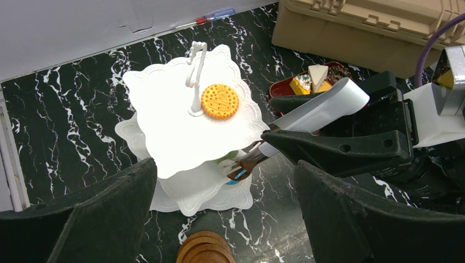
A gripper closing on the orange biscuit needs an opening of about 5cm.
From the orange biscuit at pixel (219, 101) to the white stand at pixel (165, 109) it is 7cm.
